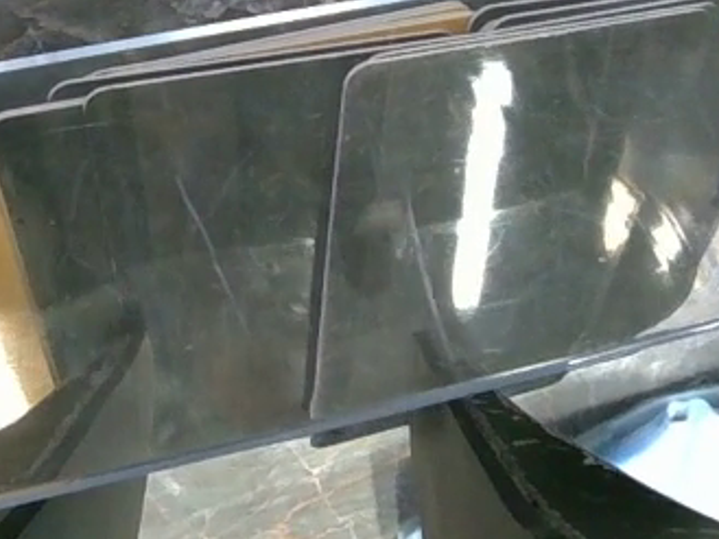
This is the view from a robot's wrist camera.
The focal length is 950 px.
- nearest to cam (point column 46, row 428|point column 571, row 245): Point column 46, row 428.
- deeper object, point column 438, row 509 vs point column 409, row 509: Point column 409, row 509.
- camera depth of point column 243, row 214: 124 millimeters.
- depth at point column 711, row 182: 137 millimeters.
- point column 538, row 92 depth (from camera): 134 millimeters.
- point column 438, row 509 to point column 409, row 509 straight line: 137 millimeters.
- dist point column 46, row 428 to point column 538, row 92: 79 millimeters.
